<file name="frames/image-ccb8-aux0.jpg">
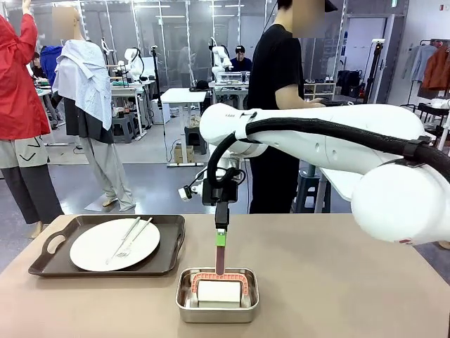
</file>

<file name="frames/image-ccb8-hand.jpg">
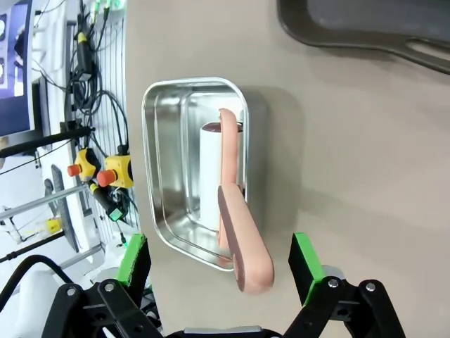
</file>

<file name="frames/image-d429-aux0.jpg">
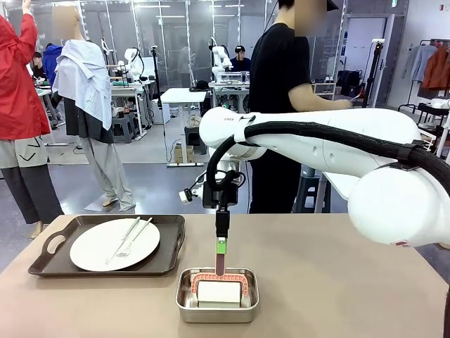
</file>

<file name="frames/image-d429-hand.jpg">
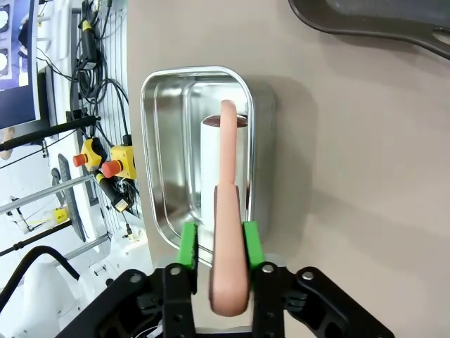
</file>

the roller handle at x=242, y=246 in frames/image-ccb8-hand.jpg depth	13 cm.
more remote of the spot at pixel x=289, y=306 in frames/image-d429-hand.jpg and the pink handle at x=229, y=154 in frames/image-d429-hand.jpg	The pink handle at x=229, y=154 in frames/image-d429-hand.jpg.
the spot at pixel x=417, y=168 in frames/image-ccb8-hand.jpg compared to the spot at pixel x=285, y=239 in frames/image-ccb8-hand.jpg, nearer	The spot at pixel x=417, y=168 in frames/image-ccb8-hand.jpg.
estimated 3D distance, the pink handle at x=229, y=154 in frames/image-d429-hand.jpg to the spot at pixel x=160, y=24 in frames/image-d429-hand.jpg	21 cm.
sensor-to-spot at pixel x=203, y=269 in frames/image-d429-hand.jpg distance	35 cm.
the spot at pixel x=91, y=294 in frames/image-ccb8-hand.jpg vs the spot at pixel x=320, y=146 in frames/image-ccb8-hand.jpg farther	The spot at pixel x=320, y=146 in frames/image-ccb8-hand.jpg.
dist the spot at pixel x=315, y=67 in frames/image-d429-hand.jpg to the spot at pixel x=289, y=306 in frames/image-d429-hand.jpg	17 cm.
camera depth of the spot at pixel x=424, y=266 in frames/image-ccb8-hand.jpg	18 cm.
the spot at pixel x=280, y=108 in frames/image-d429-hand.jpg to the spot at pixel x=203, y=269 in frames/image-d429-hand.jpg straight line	25 cm.
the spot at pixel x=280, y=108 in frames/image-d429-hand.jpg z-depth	21 cm.
